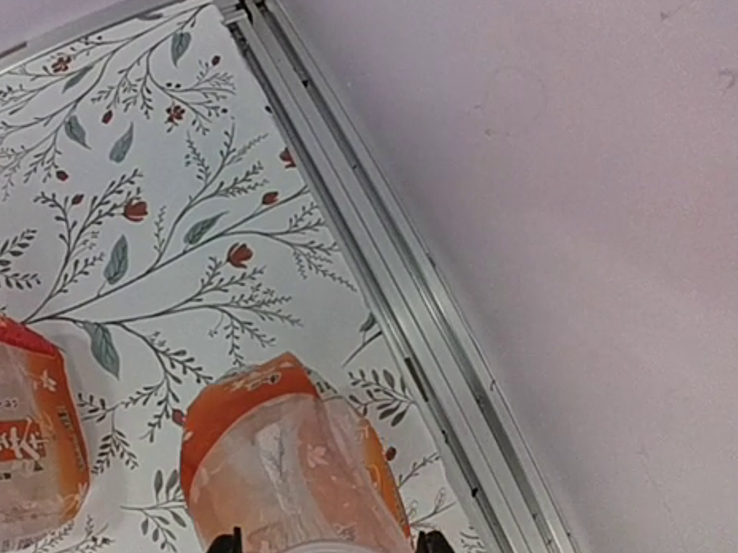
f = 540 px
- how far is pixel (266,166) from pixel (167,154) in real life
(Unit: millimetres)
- It's about 66 millimetres.
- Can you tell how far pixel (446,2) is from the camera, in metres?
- It's roughly 0.231 metres from the lens.
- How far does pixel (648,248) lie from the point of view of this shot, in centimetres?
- It's 18.5 centimetres away.
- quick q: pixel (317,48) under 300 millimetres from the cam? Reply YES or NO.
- NO.
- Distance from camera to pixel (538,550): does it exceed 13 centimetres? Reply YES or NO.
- YES.
